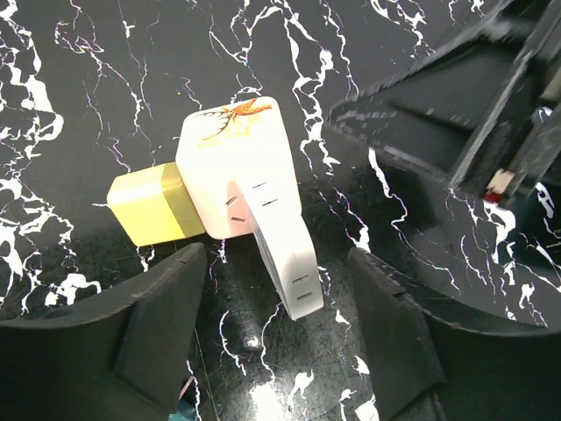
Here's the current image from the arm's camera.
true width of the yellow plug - 4.2 cm
